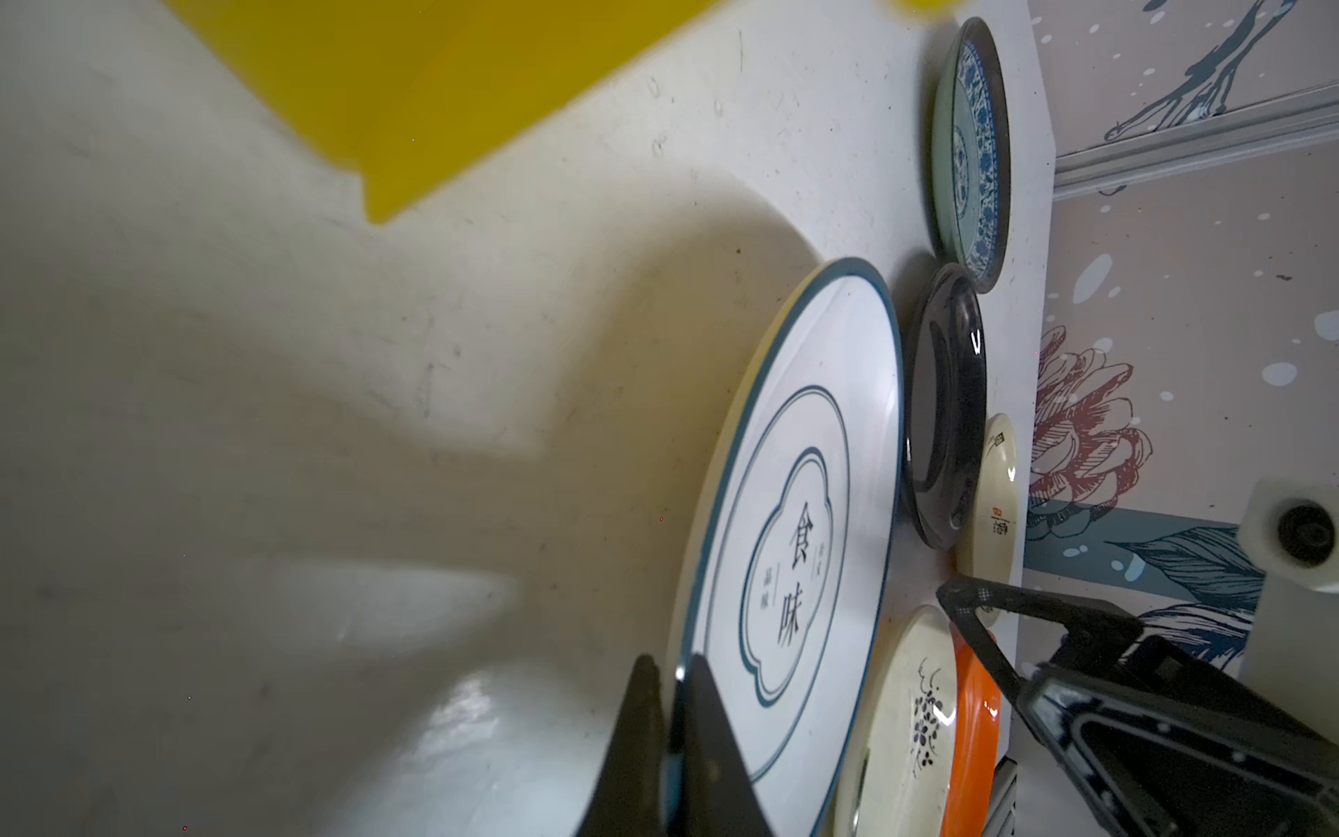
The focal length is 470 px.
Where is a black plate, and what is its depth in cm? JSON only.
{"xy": [946, 341], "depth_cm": 27.2}
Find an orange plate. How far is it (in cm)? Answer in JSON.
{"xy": [973, 768], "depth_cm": 34.6}
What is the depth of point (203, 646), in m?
0.067
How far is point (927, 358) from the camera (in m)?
0.247
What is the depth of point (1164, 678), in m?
0.192
